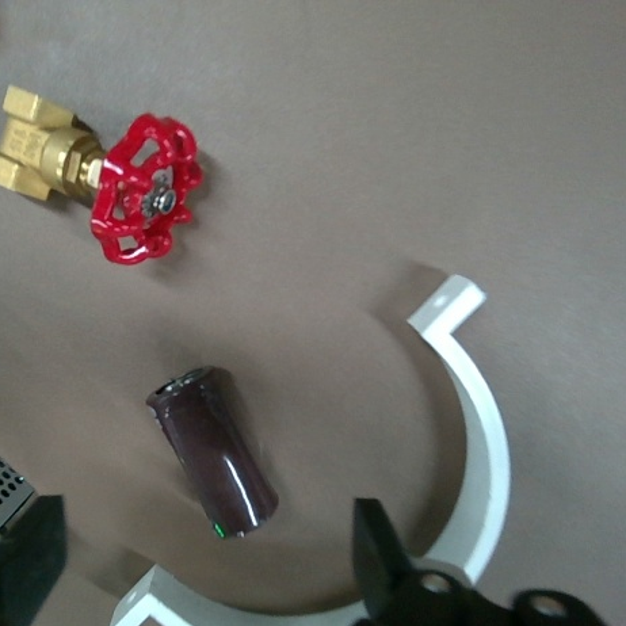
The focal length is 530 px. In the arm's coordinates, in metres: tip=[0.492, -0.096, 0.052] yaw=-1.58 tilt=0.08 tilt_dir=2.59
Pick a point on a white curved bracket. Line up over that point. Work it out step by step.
White curved bracket: at (202, 622)
Where the gripper would land: (218, 477)
Offset right in the picture ≈ -0.009 m
Offset up in the picture ≈ -0.068 m
Picture right, in the arm's axes = (cos(yaw), sin(yaw)) = (cos(-1.58), sin(-1.58)) = (-0.009, -1.000)
Picture up, in the arm's axes = (-sin(yaw), cos(yaw)) = (1.000, -0.009)
Move = offset right × picture right + offset up × picture up = -0.009 × (-0.009, -1.000) + (-0.068) × (1.000, -0.009) = (-0.068, 0.010) m
New position = tip + move = (0.492, -0.096) + (-0.068, 0.010) = (0.424, -0.086) m
Length of the move = √((-0.068)² + 0.010²) = 0.069 m
Lined up before moving (within 0.02 m)? 0.069 ≥ 0.02, so no
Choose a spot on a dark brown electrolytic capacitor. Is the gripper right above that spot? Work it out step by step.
Dark brown electrolytic capacitor: at (239, 500)
Where the gripper would land: (218, 477)
Offset right in the picture ≈ 0.007 m
Offset up in the picture ≈ -0.009 m
Picture right, in the arm's axes = (cos(yaw), sin(yaw)) = (cos(-1.58), sin(-1.58)) = (-0.009, -1.000)
Picture up, in the arm's axes = (-sin(yaw), cos(yaw)) = (1.000, -0.009)
Move = offset right × picture right + offset up × picture up = 0.007 × (-0.009, -1.000) + (-0.009) × (1.000, -0.009) = (-0.009, -0.007) m
New position = tip + move = (0.492, -0.096) + (-0.009, -0.007) = (0.483, -0.103) m
Length of the move = √((-0.009)² + (-0.007)²) = 0.011 m
Lined up (within 0.02 m)? 0.011 < 0.02, so yes
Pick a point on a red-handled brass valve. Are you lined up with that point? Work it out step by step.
Red-handled brass valve: at (142, 182)
Where the gripper would land: (218, 477)
Offset right in the picture ≈ -0.019 m
Offset up in the picture ≈ 0.107 m
Picture right, in the arm's axes = (cos(yaw), sin(yaw)) = (cos(-1.58), sin(-1.58)) = (-0.009, -1.000)
Picture up, in the arm's axes = (-sin(yaw), cos(yaw)) = (1.000, -0.009)
Move = offset right × picture right + offset up × picture up = -0.019 × (-0.009, -1.000) + 0.107 × (1.000, -0.009) = (0.107, 0.018) m
New position = tip + move = (0.492, -0.096) + (0.107, 0.018) = (0.599, -0.078) m
Length of the move = √(0.107² + 0.018²) = 0.109 m
Lined up (within 0.02 m)? 0.109 ≥ 0.02, so no
